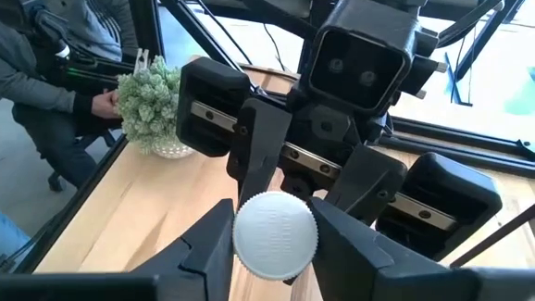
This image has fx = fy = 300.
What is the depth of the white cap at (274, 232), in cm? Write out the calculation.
True size ≈ 2.6 cm
Opposite edges: (274, 192), (274, 279)
Size in pixels = 279 − 192 = 87 px
Depth = focal length × true size ÷ size in pixels = 300 × 2.6 ÷ 87 = 9.0 cm
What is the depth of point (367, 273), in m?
0.06
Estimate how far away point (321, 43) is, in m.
0.15
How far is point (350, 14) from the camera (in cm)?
15.2
